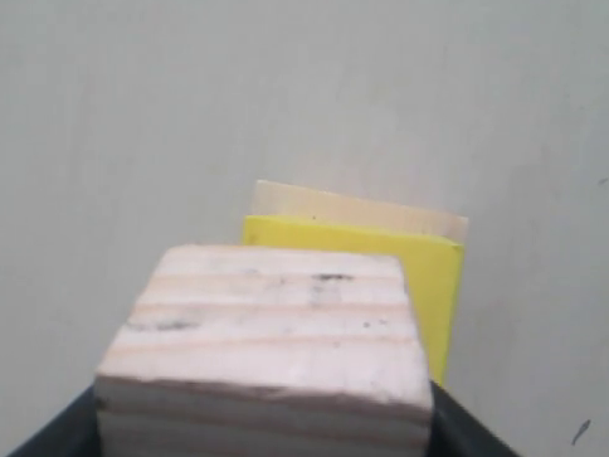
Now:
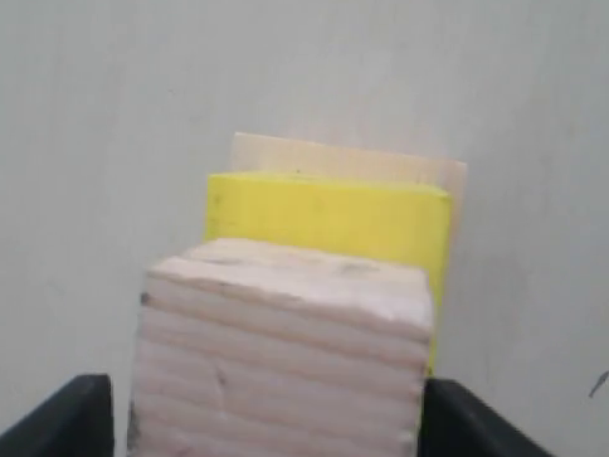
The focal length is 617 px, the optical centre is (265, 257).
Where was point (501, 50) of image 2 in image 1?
[496, 117]
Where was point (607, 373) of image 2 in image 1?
[588, 421]
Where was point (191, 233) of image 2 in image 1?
hidden
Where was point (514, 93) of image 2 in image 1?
[507, 156]
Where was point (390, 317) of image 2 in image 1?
moved
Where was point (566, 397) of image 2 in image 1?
[552, 442]
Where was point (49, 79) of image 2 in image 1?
[74, 120]
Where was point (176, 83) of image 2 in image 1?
[195, 130]
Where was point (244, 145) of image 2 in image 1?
[265, 190]
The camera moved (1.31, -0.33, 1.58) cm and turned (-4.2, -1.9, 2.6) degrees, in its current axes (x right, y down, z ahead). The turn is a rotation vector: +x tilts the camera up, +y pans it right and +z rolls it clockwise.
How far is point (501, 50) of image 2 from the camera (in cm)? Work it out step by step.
In image 1: (496, 117)
Lens distortion: small
Corrected for the turn = (496, 117) rotated by (4.2, 1.9, -2.6) degrees = (517, 55)
Parallax in x = 517 − 501 = 16 px
Pixels from centre = 517 − 265 = 252 px
Depth = (focal length × move right − pixels from centre × move ahead) ÷ parallax = (617 × 1.31 − 252 × 1.58) ÷ 16 = (808.27 − 398.16) ÷ 16 = 410.11 ÷ 16 = 25.6 cm
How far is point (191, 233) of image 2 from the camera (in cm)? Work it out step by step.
In image 1: hidden, so can't triangulate
Estimated depth ≈ 30.6 cm
